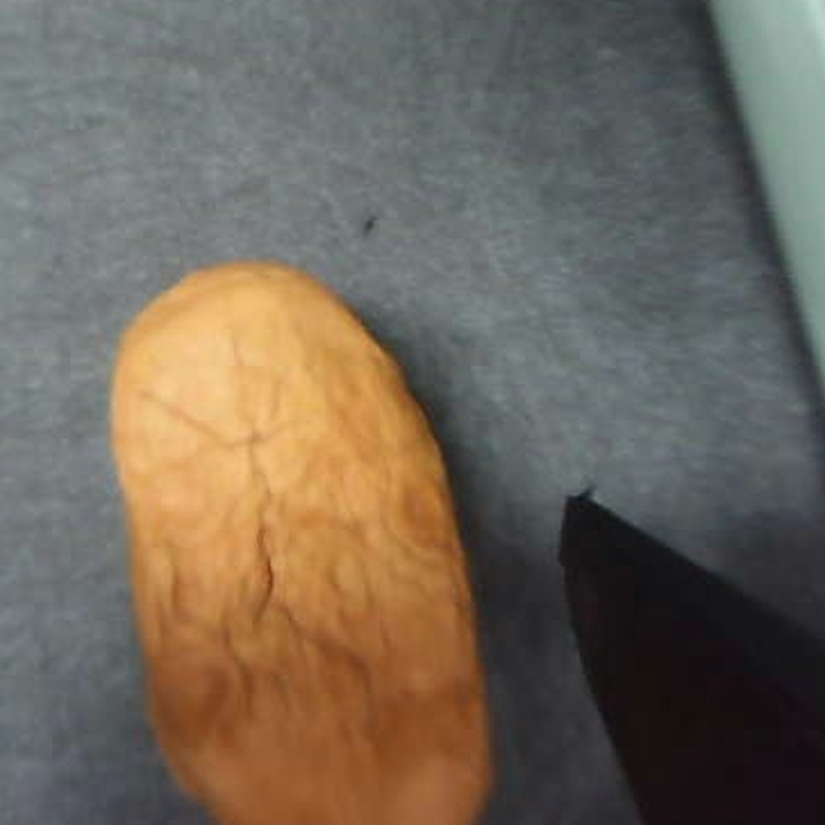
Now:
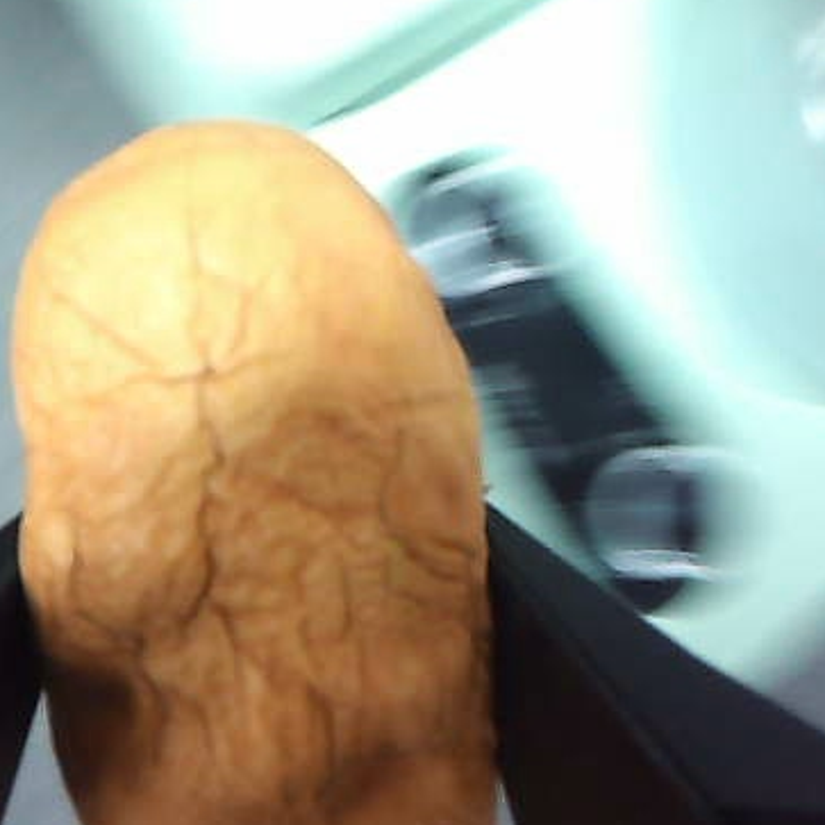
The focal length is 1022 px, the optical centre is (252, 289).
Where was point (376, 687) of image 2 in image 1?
moved
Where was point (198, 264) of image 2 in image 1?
moved
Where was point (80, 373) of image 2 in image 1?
moved
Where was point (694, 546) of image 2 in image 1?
out of view
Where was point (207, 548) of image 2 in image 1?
moved
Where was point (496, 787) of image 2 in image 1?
on the gripper
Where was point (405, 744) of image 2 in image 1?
moved
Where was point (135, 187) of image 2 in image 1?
moved
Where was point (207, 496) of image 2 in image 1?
moved
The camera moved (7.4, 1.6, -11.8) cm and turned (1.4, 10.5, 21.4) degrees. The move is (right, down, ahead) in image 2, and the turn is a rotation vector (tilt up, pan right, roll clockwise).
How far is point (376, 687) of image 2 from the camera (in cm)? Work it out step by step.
In image 1: it moved, so can't triangulate
Depth by eye ≈ 9.6 cm
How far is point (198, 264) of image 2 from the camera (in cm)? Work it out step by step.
In image 1: it moved, so can't triangulate
Depth by eye ≈ 9.9 cm
